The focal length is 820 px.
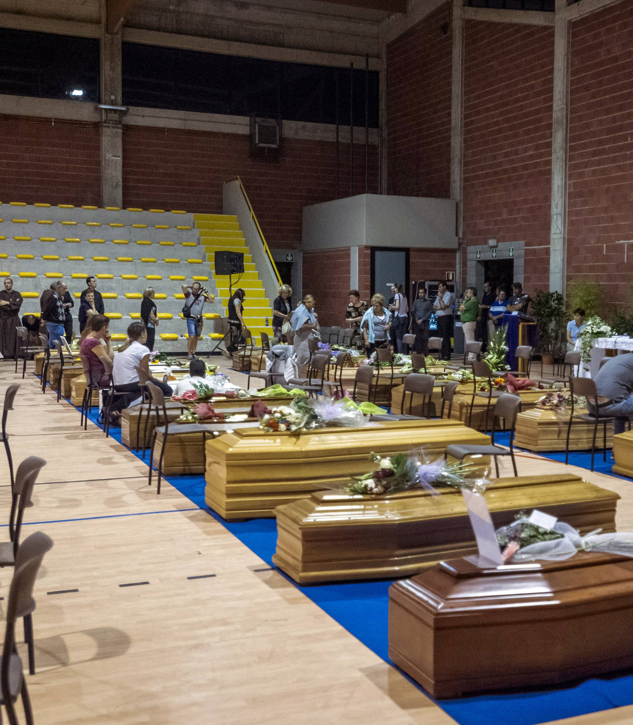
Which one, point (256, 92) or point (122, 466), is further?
point (256, 92)

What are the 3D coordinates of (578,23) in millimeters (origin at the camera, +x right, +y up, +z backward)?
(4584, 5929, -14344)

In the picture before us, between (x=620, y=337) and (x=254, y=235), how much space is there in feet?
36.0

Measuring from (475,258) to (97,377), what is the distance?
1093cm

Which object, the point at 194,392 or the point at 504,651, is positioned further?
the point at 194,392

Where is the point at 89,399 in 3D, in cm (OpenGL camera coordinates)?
(-240, -39, -866)

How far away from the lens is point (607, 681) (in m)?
2.88

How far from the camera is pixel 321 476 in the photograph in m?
5.08

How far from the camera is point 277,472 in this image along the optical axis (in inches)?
197

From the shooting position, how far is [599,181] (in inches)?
549

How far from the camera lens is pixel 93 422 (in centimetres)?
878

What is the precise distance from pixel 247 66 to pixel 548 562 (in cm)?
1898

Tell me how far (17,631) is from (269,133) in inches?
711

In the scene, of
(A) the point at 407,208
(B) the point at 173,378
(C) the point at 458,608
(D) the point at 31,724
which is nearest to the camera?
(D) the point at 31,724

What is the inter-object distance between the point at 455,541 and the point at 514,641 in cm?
128

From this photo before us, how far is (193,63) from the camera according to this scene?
19.6 meters

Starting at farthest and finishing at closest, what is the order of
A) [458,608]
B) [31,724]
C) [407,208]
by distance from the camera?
[407,208], [458,608], [31,724]

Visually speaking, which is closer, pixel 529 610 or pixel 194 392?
pixel 529 610

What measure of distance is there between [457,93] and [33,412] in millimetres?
12227

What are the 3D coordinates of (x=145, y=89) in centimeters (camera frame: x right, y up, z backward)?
(-401, 643, -1930)

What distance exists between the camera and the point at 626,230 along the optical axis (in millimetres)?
13344

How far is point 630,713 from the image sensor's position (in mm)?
2533

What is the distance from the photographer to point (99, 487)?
587 centimetres
